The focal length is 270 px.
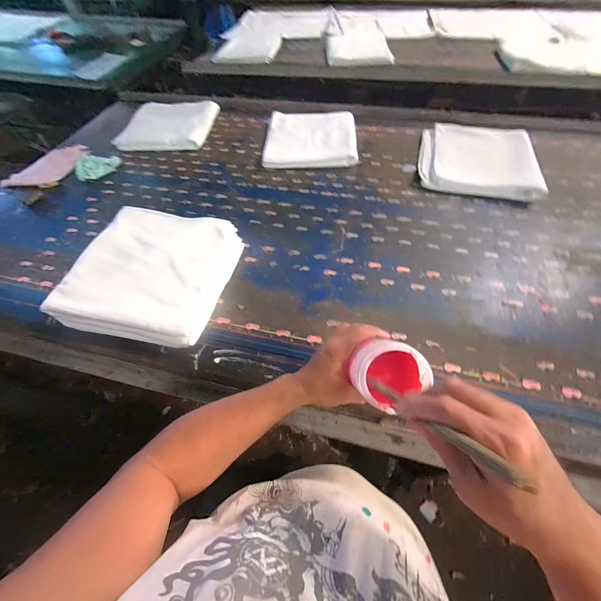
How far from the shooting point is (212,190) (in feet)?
3.287

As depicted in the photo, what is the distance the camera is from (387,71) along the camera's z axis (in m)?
1.695

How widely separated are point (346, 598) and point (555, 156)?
56.05 inches

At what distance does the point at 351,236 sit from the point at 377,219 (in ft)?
0.389

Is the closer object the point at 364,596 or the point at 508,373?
the point at 364,596

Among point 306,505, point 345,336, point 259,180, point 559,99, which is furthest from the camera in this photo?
point 559,99

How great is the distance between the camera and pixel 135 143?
119.1cm

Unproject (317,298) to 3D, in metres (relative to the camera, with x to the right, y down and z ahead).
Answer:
(0.045, -0.006, 0.704)

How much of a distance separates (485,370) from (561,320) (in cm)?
25.3

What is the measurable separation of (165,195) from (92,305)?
21.95 inches

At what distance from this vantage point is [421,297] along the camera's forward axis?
69.7 centimetres

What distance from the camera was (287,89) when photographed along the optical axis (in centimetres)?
180.8

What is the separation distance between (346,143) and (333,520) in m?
1.162

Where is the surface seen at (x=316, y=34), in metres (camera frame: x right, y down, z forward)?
(0.120, -1.988, 2.051)

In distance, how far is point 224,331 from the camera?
26.21 inches

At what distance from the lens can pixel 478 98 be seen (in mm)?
1713

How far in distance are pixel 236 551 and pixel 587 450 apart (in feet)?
2.162

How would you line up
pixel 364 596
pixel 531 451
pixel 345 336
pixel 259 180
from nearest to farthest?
pixel 531 451 → pixel 364 596 → pixel 345 336 → pixel 259 180

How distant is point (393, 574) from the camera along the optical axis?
26.8cm

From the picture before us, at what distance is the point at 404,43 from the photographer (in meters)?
1.808

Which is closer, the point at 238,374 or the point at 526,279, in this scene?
the point at 238,374

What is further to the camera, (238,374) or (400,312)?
(400,312)

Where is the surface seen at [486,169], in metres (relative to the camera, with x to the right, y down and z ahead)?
(0.627, -0.444, 0.927)
